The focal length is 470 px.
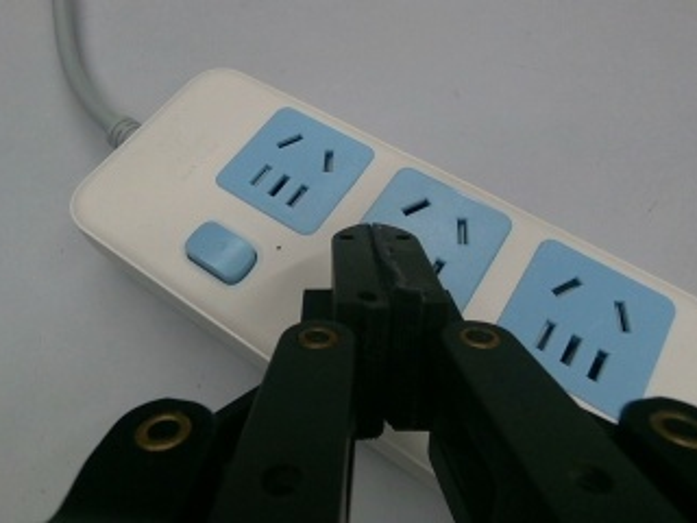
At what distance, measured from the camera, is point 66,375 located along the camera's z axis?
0.14 meters

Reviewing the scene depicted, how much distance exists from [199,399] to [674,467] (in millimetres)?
114

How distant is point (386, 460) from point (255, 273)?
61 mm

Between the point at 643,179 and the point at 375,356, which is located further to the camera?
the point at 643,179

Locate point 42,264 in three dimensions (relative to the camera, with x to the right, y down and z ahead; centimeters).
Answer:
(-10.2, 0.1, 15.3)

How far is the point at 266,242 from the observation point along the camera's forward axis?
123 millimetres

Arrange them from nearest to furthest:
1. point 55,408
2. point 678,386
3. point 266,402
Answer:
point 266,402 → point 678,386 → point 55,408

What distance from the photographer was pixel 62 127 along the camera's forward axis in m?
0.18

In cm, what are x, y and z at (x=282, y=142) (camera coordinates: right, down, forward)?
(-2.0, -3.5, 13.8)

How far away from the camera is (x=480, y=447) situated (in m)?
0.06

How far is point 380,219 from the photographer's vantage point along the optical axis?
12.6 cm

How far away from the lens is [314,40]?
200mm

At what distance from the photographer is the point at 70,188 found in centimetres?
16.7

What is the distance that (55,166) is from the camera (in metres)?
0.17

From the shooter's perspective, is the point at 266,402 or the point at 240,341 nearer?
the point at 266,402

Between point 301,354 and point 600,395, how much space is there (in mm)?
74

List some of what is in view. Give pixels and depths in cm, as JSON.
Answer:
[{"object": "blue switch", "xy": [218, 253], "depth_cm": 11.9}]

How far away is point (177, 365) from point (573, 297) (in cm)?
11.0
